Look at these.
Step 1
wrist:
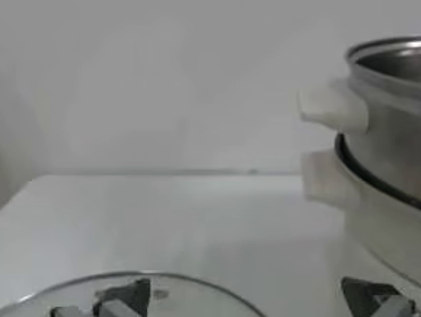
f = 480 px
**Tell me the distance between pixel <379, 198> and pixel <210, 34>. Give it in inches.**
16.2in

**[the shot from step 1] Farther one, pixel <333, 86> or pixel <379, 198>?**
Pixel <333, 86>

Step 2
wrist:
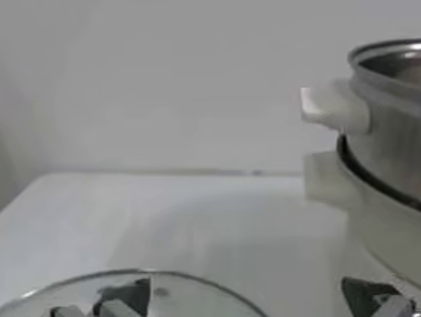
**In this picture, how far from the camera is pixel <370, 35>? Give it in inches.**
24.8in

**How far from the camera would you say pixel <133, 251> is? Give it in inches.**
20.5in

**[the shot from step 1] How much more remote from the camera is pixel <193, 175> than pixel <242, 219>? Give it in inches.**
4.8in

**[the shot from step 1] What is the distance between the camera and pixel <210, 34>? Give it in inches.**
25.4in

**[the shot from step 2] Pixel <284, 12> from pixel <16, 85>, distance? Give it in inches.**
15.4in

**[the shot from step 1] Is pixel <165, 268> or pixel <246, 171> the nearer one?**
Pixel <165, 268>

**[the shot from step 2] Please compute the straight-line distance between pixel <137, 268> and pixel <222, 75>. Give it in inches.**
11.9in

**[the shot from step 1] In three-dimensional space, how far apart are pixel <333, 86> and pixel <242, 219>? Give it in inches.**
10.5in

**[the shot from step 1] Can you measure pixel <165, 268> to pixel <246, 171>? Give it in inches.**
10.3in

